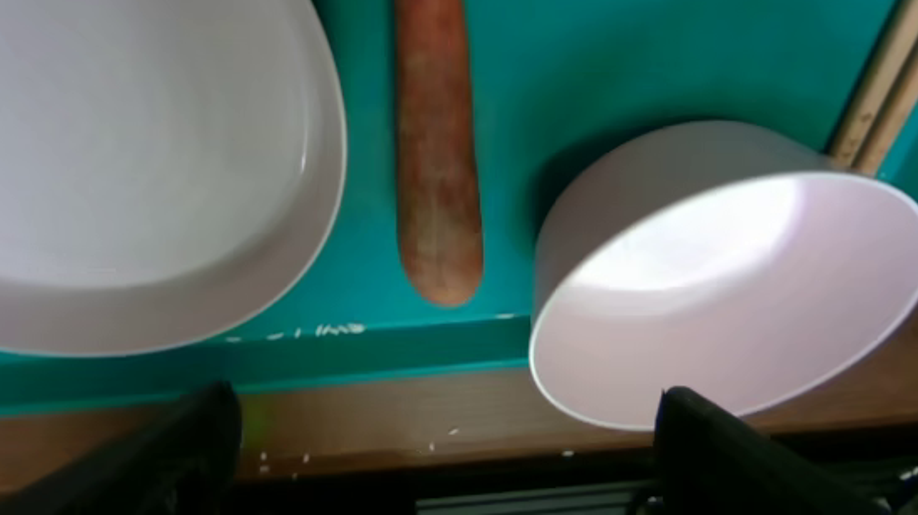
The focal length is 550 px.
If the robot picked up the white round plate at pixel x=130, y=135, it would carry it to the teal serving tray at pixel x=658, y=19 by moving it to the right in the frame.
Sliding the white bowl at pixel x=737, y=257 over to the white round plate at pixel x=130, y=135 would move it in the image in this vertical direction: up.
The white round plate at pixel x=130, y=135, when compared with the carrot in the photo, sits on the left.
compared to the white bowl at pixel x=737, y=257, the white round plate at pixel x=130, y=135 is more to the left in this shot.
The vertical direction in the picture that takes the teal serving tray at pixel x=658, y=19 to the white round plate at pixel x=130, y=135 is down.
Along the image's vertical axis, the carrot is displaced from the teal serving tray at pixel x=658, y=19 in this direction: down.
